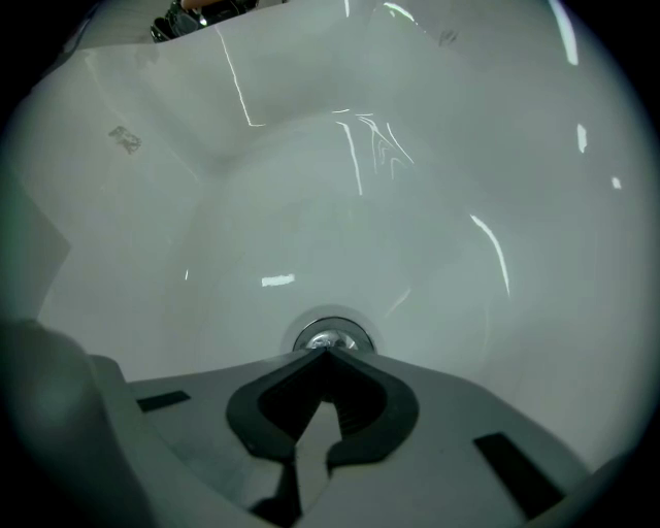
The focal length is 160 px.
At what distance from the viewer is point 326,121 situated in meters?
0.334

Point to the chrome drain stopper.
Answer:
(327, 335)
